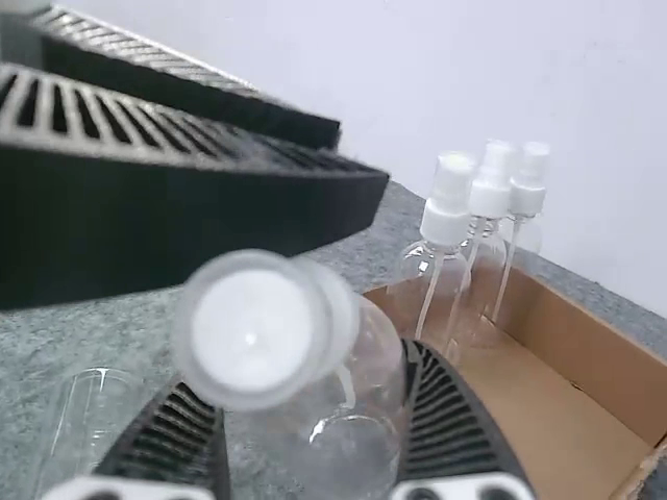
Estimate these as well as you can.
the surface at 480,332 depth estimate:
35.3 cm
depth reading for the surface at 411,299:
26.9 cm
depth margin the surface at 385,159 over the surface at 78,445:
31.3 cm
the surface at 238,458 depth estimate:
23.2 cm
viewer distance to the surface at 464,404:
9.5 cm
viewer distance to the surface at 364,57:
50.1 cm
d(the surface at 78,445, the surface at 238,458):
7.6 cm
